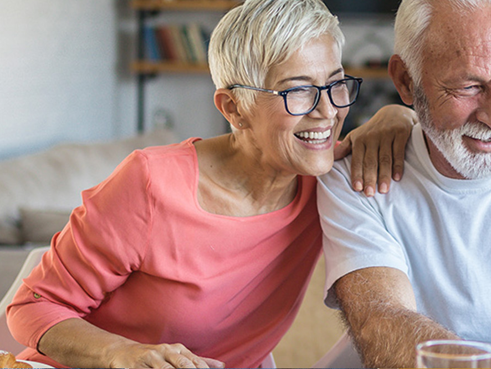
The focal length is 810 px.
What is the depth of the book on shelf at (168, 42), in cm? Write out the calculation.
Opposite edges: (161, 26), (171, 62)
Physical size ~ 22.4 cm
Size in pixels = sqrt((171 - 161)**2 + (62 - 26)**2) = 37 px
Distance from the camera = focal length * physical size / size in pixels = 810 * 22.4 / 37 = 490.4 cm
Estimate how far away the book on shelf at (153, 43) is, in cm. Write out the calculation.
Opposite edges: (146, 26), (154, 61)
Physical size ~ 21.2 cm
Size in pixels = sqrt((154 - 146)**2 + (61 - 26)**2) = 36 px
Distance from the camera = focal length * physical size / size in pixels = 810 * 21.2 / 36 = 477.0 cm
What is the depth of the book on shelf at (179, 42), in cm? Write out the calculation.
Opposite edges: (172, 25), (183, 62)
Physical size ~ 22.9 cm
Size in pixels = sqrt((183 - 172)**2 + (62 - 25)**2) = 39 px
Distance from the camera = focal length * physical size / size in pixels = 810 * 22.9 / 39 = 475.6 cm
